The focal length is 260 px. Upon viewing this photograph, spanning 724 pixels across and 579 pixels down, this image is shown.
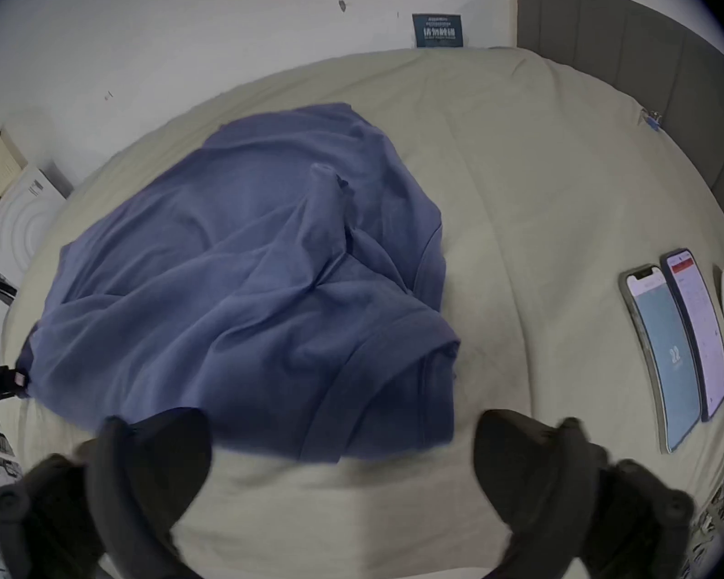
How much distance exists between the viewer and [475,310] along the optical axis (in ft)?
0.470

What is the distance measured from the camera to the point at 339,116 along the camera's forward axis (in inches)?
9.55

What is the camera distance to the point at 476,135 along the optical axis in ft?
0.739

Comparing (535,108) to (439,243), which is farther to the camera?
(535,108)

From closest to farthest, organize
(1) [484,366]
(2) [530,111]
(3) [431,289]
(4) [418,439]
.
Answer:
1. (4) [418,439]
2. (1) [484,366]
3. (3) [431,289]
4. (2) [530,111]

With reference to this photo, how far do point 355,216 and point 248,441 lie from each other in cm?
15.6

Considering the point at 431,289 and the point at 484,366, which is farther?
the point at 431,289

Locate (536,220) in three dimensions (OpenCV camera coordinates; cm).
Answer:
(13.5, -5.3, 16.7)

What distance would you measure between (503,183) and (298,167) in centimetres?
18.1

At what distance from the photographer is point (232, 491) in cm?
10.7

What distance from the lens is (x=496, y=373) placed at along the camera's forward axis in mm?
125

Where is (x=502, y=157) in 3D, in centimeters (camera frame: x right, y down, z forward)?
(13.5, -12.5, 20.4)

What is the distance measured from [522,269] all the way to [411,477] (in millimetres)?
141

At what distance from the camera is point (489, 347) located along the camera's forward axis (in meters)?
0.132

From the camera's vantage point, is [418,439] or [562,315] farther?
[562,315]

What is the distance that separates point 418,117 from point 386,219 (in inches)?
6.90

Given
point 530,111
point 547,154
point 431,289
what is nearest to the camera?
point 431,289

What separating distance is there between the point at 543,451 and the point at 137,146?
107.2 centimetres

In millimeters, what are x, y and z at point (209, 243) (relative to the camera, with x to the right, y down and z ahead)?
(-126, -39, 189)

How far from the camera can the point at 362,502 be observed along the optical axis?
0.101 metres

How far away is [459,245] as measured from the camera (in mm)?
165

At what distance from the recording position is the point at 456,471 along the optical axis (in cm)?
10.4

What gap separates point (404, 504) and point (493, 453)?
2.42 inches
